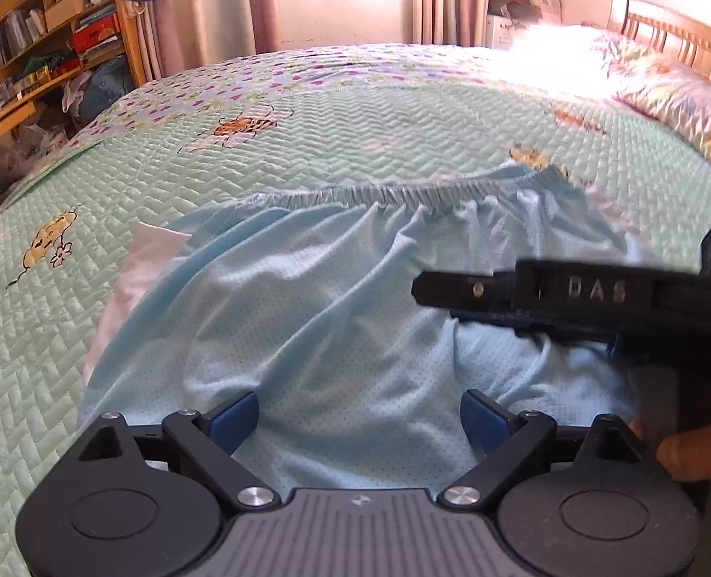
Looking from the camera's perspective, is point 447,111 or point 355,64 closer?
point 447,111

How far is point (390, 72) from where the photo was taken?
2.284ft

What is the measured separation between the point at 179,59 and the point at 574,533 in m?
2.18

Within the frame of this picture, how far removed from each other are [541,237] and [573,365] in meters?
0.10

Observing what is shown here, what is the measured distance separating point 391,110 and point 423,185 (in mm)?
260

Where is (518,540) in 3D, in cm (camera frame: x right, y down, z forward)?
(2.6, 3.9, 4.0)

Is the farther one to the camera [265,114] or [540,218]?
[265,114]

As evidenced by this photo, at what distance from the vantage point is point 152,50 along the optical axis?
1.33m

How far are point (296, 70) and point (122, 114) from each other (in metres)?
0.47

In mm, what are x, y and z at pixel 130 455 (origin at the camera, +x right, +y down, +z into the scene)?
(-54, 38, 64)

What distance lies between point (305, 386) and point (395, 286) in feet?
0.24

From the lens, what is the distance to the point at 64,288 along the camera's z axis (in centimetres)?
23.1

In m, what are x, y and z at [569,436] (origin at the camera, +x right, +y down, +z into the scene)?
(0.058, 0.039, 0.076)

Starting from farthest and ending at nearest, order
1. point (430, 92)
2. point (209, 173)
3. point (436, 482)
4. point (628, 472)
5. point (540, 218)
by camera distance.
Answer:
point (430, 92) → point (209, 173) → point (540, 218) → point (436, 482) → point (628, 472)

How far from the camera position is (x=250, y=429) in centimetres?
12.8

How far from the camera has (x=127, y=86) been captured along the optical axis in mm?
1333

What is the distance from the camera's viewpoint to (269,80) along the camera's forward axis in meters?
0.70

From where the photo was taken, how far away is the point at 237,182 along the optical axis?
1.055ft

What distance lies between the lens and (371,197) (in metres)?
0.25

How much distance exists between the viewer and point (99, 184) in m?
0.37

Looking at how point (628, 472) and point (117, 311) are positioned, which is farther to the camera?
point (117, 311)

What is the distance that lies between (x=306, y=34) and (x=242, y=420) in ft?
7.19

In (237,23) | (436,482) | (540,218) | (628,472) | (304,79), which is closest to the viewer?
(628,472)
